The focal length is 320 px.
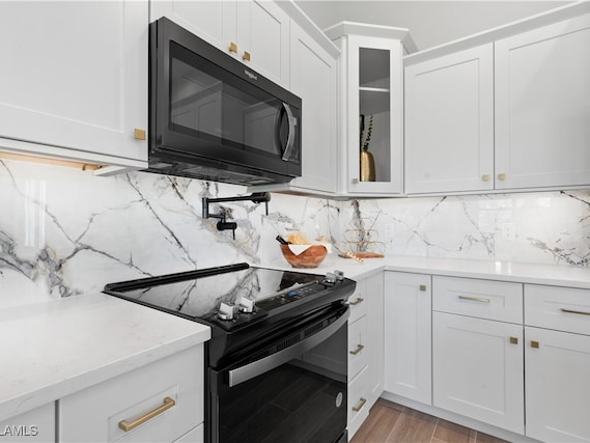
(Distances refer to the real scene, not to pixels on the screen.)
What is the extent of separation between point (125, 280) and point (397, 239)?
195cm

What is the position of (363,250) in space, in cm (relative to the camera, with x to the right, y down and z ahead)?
(56, 24, 263)

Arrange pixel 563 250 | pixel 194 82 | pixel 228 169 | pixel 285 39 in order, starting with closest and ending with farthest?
pixel 194 82 < pixel 228 169 < pixel 285 39 < pixel 563 250

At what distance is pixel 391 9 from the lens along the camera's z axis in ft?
8.96

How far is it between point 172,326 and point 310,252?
106cm

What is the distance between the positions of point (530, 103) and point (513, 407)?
5.47 ft

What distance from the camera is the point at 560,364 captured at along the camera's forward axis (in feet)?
4.96

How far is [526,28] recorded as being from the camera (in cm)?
186

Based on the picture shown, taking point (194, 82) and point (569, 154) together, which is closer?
point (194, 82)

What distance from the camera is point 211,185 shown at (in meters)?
1.62

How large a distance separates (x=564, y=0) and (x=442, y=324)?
2.28m

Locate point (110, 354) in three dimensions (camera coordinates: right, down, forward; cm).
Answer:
(-37, 26, 64)

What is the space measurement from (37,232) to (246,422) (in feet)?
2.85

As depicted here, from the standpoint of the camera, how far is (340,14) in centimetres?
300

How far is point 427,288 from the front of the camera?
187 cm

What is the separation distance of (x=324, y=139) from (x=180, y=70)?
112 cm

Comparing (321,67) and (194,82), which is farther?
(321,67)

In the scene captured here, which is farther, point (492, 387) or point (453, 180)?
point (453, 180)

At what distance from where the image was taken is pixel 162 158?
1038 mm

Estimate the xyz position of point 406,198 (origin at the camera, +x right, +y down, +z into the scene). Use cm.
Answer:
(88, -18, 250)

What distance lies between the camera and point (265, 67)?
1.48 meters

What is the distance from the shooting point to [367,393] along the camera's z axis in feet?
5.86

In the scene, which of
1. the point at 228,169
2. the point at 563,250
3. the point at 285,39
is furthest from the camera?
the point at 563,250
